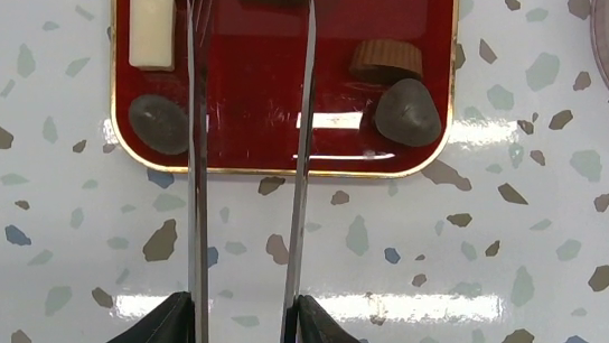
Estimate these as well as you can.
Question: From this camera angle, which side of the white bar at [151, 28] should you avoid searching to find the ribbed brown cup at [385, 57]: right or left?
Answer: left

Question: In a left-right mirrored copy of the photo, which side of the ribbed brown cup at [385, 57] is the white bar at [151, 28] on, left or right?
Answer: right

